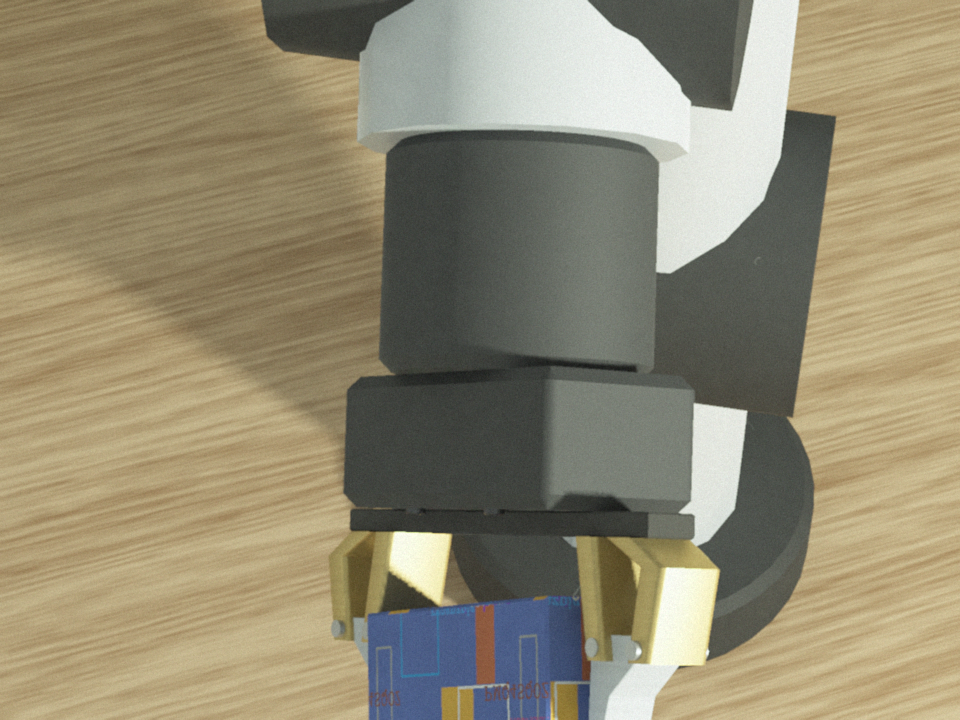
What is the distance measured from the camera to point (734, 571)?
1113 mm

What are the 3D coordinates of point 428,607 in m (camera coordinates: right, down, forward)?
(-0.013, 0.064, 0.770)

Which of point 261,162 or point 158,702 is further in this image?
point 261,162

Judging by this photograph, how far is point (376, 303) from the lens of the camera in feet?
4.083

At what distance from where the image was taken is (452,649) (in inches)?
28.57

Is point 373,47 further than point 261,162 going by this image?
No

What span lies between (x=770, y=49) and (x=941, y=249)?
0.358 meters

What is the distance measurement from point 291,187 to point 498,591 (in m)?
0.249

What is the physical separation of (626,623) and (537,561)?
1.401 ft

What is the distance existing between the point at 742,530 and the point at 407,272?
1.423 ft

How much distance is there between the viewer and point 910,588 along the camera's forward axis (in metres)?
1.152

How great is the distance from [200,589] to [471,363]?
0.464 m

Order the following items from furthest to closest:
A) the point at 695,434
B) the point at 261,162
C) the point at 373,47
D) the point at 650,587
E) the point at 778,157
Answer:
the point at 261,162 > the point at 695,434 > the point at 778,157 > the point at 373,47 > the point at 650,587

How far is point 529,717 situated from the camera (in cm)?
69.7

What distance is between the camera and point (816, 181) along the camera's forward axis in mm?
991

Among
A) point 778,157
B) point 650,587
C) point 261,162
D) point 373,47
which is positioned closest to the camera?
point 650,587

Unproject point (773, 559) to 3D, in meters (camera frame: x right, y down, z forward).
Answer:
(0.110, 0.075, 1.117)

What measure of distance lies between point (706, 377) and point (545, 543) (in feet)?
0.452

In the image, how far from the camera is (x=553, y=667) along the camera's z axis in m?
0.694

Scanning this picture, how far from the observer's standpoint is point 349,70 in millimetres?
1334

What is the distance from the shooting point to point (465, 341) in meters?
0.704

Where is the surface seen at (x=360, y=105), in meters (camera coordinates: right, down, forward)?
(-0.029, -0.063, 0.736)

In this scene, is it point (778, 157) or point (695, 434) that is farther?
point (695, 434)
